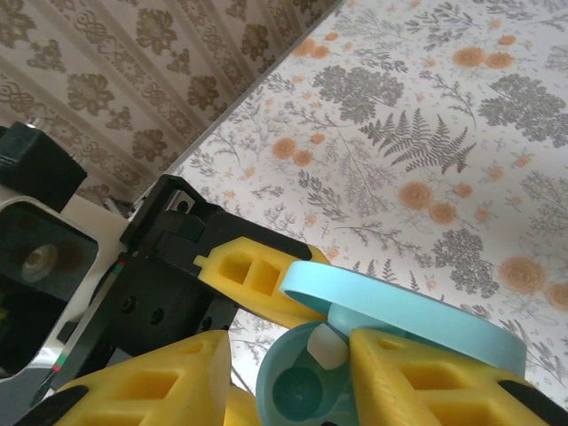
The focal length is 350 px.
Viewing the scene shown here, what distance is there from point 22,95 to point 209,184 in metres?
0.281

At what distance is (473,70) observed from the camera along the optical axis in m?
0.497

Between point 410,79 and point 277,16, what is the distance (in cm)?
30.4

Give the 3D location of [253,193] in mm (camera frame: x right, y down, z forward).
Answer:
(-51, -29, 539)

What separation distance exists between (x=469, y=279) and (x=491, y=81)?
11.28 inches

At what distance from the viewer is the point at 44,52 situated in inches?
18.15

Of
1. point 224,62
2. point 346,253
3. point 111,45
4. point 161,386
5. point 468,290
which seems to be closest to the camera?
point 161,386

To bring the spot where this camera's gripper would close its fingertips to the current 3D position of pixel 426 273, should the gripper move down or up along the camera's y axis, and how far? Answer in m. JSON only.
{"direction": "down", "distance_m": 0.036}

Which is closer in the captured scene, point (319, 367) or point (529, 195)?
point (319, 367)

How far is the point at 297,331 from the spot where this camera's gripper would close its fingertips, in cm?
0.4

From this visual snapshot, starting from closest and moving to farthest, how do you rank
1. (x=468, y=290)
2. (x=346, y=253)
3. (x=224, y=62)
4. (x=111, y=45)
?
(x=468, y=290) < (x=346, y=253) < (x=111, y=45) < (x=224, y=62)

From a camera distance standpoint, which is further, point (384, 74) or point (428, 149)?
point (384, 74)

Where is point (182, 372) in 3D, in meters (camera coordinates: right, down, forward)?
(-0.021, 0.032, 0.069)

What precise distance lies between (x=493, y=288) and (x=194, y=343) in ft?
1.277

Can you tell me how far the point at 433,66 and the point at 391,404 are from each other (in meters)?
0.567

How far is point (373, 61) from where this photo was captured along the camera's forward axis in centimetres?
56.7

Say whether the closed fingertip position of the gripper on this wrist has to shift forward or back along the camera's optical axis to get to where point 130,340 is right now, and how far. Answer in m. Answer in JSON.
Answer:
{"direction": "forward", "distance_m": 0.041}

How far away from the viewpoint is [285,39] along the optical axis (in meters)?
0.709

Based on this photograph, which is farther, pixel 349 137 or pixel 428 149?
pixel 349 137

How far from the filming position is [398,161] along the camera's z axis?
478 mm

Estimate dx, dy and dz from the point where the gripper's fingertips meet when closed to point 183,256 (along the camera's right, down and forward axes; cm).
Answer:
(-4.1, -1.9, 4.0)

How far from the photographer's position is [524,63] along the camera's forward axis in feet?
1.554

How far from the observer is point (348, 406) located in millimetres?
86

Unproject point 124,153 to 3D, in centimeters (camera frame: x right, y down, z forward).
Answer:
(-29.1, -10.5, 61.9)

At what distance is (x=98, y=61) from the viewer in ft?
1.671

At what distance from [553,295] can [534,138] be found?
0.642 ft

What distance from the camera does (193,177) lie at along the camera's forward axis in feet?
1.954
